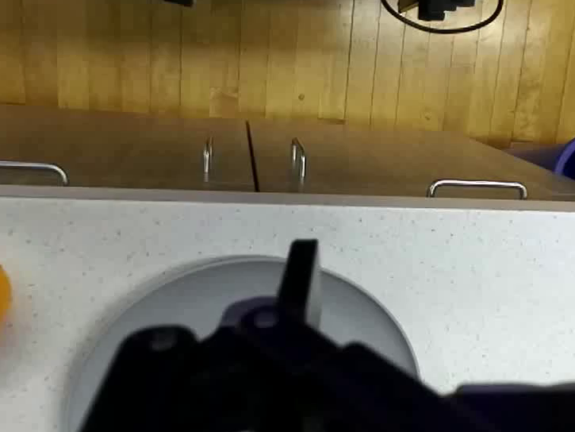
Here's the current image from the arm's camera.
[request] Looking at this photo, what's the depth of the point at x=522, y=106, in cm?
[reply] That's 135.1cm.
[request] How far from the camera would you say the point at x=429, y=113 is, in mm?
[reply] Looks like 1325mm.
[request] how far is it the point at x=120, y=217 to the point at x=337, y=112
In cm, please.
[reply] Somewhere around 93.8cm.
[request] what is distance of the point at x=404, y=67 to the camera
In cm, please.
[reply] Estimated at 129.3cm.
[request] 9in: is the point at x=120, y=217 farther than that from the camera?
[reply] yes
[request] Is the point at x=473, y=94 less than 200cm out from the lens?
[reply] yes
